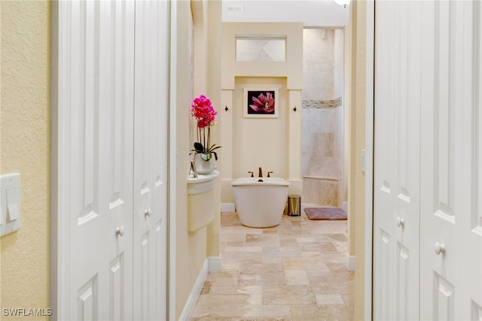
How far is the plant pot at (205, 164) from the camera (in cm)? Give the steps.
Edge pixels: (194, 161), (217, 161)
True span ≈ 17.3 cm
Span in pixels = 217 − 194 = 23 px
Focal length ≈ 350 px
Distance = focal length × true span ÷ span in pixels = 350 × 17.3 ÷ 23 = 263.3 cm
